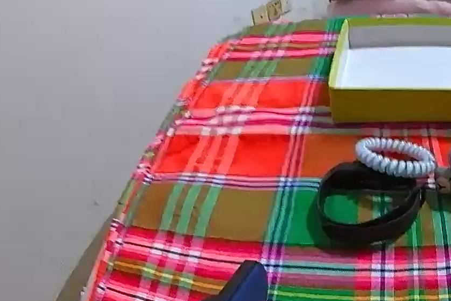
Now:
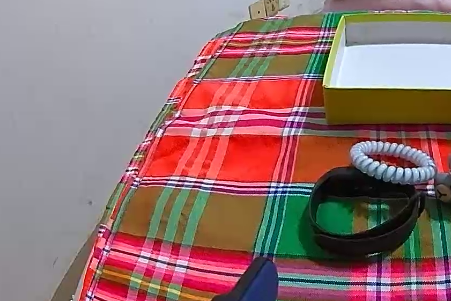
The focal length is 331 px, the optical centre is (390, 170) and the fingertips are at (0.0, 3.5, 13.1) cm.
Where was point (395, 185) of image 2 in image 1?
[398, 178]
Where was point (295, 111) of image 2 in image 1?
[302, 110]
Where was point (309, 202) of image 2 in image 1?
[316, 195]
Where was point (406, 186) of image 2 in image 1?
[408, 179]
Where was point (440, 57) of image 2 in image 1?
[440, 59]
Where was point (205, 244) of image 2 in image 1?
[217, 235]
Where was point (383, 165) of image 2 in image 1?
[386, 160]
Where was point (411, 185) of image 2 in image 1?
[412, 178]
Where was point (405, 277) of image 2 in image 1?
[407, 263]
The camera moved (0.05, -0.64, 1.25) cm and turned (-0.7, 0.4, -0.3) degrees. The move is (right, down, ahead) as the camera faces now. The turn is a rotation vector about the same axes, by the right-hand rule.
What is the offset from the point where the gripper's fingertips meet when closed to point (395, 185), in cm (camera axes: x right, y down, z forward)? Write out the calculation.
Same point in image 1: (398, 178)
Lens distortion: small
With the camera's turn undone = (398, 178) rotated by (0.7, -0.4, 0.3) degrees = (396, 174)
Parallax in y = 174 − 185 = -11 px
Pixels from centre = 174 − 170 = 4 px
Depth = (focal length × move down − pixels from centre × move ahead) / parallax = (331 × (-0.64) − 4 × 1.25) / (-11) = (-211.84 − 5) / (-11) = -216.84 / (-11) = 19.7 cm
Right of the camera = (x − centre x) × depth / focal length = (395 − 390) × 19.7 / 331 = 0.3 cm
Down from the camera = (y − centre y) × depth / focal length = (185 − 170) × 19.7 / 331 = 0.9 cm
Offset = (right, down, depth) − fingertips = (0.3, 0.9, 19.7) − (0.0, 3.5, 13.1) = (0.3, -2.6, 6.6) cm
Would closing now pinch that exact spot? no
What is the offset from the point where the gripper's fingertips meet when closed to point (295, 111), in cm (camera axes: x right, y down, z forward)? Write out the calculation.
Same point in image 1: (302, 110)
Lens distortion: small
With the camera's turn undone = (302, 110) rotated by (0.7, -0.4, 0.3) degrees = (300, 105)
Parallax in y = 105 − 111 = -6 px, too small to triangulate
Depth by eye ≈ 25.9 cm
Right of the camera ≈ -7.7 cm
Down from the camera ≈ -4.8 cm
Offset = (right, down, depth) − fingertips = (-7.7, -4.8, 25.9) − (0.0, 3.5, 13.1) = (-7.7, -8.3, 12.8) cm
Would closing now pinch that exact spot? no
